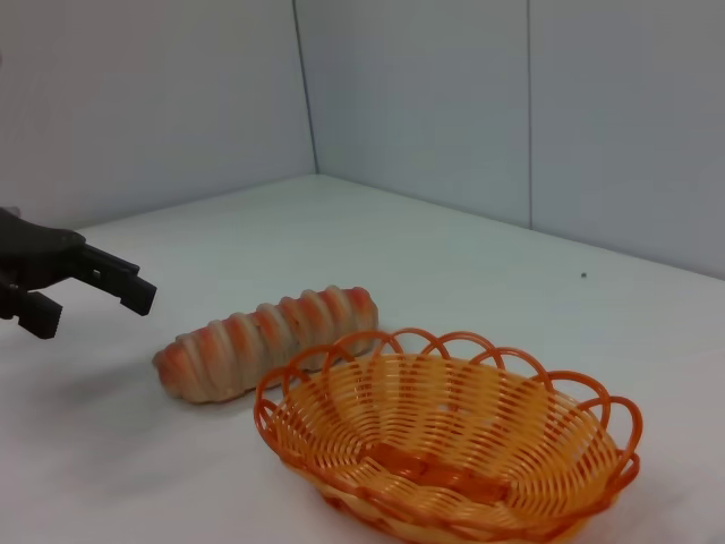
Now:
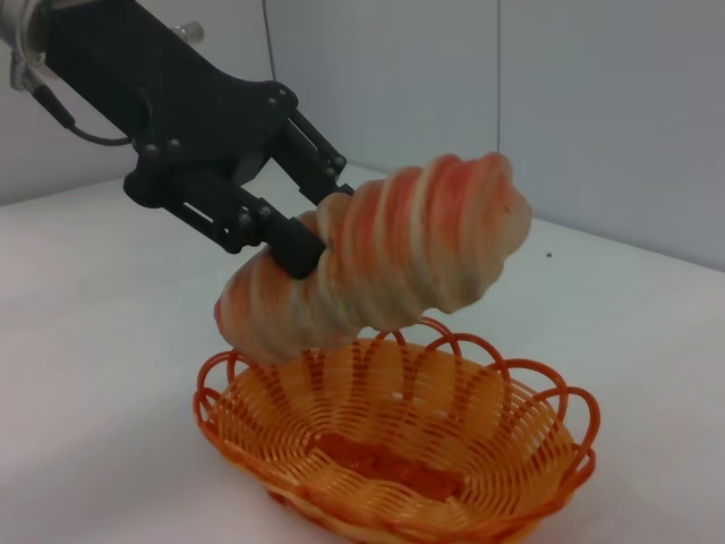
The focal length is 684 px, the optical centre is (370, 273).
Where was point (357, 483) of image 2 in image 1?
[408, 489]
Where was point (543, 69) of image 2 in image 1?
[569, 96]
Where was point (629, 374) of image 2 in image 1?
[667, 384]
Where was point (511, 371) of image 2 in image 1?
[554, 382]
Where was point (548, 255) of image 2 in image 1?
[582, 275]
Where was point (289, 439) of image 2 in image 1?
[341, 448]
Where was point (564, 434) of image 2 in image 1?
[608, 441]
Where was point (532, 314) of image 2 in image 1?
[569, 330]
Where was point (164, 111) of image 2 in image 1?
moved
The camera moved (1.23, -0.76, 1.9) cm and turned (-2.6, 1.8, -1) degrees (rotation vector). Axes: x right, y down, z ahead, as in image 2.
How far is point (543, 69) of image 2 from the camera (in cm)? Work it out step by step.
Same point in image 1: (569, 96)
Lens distortion: small
Without the rotation = (569, 96) rotated by (2.6, -1.8, 1) degrees = (552, 68)
Shift in x = 552 - 543 = 9 px, too small to triangulate
Depth ≈ 56.1 cm
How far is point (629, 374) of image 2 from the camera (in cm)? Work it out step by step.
Same point in image 1: (667, 384)
Lens distortion: small
Without the rotation = (667, 384) rotated by (2.6, -1.8, 1) degrees = (638, 356)
Shift in y = 356 - 374 = -18 px
Pixels from centre = 356 - 273 = 83 px
Depth = (focal length * move down - pixels from centre * move ahead) / shift = (684 * (-0.76) - 83 * 1.9) / (-18) = (-519.84 - 157.7) / (-18) = -677.54 / (-18) = 37.6 cm
